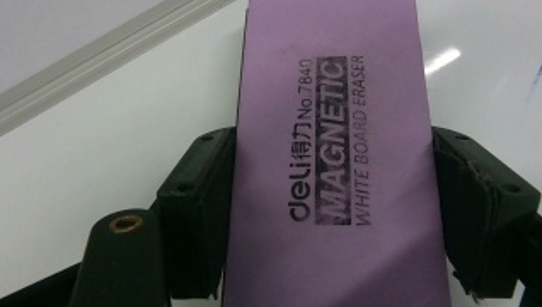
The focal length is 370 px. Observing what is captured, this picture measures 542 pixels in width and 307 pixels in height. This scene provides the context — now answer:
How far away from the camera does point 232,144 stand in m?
0.087

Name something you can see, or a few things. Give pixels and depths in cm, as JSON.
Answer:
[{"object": "purple magnetic whiteboard eraser", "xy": [340, 169], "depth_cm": 8.2}]

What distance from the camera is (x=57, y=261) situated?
0.126 metres

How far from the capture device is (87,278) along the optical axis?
5.6cm

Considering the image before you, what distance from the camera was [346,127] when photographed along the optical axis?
0.084m

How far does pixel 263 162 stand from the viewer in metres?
0.085

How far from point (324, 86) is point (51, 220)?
10.5 cm

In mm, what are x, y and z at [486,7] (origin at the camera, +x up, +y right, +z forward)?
(54, 80, 130)

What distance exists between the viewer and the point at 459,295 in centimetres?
9.9

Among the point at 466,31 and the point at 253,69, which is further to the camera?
the point at 466,31

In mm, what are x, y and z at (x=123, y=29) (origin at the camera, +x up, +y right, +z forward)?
(51, -60, 153)

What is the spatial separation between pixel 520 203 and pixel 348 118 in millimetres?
38

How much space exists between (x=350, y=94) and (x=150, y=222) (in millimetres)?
51

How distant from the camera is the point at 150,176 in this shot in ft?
0.426

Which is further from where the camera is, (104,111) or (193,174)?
(104,111)

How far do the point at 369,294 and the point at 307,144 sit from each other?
3.4cm

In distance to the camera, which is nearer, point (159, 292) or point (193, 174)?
point (159, 292)

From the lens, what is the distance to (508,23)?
0.413ft
